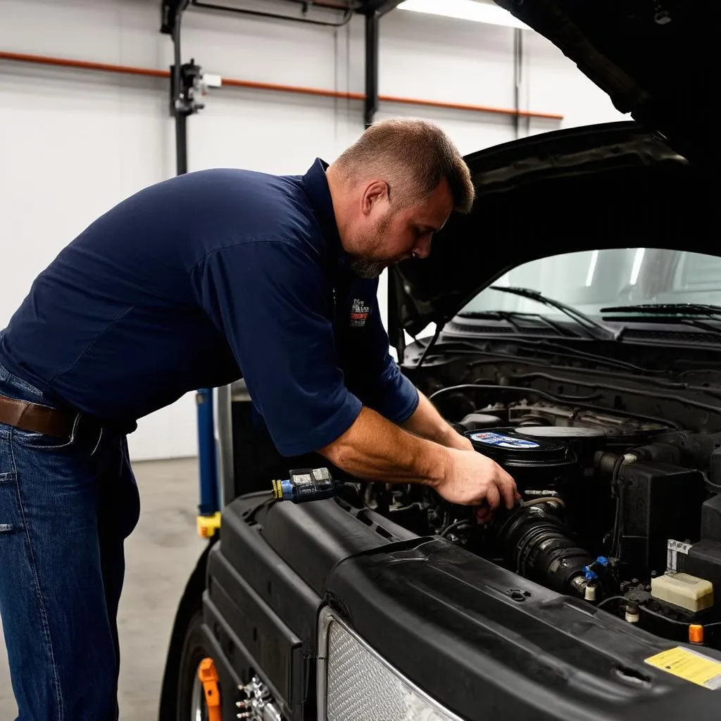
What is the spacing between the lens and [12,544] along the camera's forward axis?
5.05 ft

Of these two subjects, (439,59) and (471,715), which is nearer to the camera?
(471,715)

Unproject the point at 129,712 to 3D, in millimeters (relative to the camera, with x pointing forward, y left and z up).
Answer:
(2549, 783, -1195)

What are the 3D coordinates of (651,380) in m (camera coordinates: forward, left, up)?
(1.95, -0.76, -0.05)

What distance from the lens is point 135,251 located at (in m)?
1.45

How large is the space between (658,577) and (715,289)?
1.09 metres

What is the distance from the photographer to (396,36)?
692cm

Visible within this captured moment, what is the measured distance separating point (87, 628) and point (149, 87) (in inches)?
214

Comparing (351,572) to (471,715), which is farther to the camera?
(351,572)

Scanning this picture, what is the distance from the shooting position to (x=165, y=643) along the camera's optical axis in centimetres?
305

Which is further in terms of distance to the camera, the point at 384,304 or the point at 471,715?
the point at 384,304

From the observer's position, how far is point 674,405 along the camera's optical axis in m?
1.84

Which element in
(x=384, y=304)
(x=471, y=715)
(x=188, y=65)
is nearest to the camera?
(x=471, y=715)

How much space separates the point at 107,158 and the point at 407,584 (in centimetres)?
553

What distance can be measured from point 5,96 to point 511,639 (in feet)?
19.5

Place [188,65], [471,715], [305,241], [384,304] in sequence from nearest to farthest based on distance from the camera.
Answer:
[471,715] → [305,241] → [188,65] → [384,304]

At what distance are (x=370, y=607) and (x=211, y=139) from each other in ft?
18.5

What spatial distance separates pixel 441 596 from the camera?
3.96 ft

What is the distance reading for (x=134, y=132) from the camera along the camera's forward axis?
6.07 meters

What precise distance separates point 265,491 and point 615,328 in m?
1.13

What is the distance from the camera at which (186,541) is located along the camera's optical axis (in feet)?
13.7

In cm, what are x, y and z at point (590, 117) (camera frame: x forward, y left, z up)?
(781, -239, 253)

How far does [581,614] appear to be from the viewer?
112 centimetres
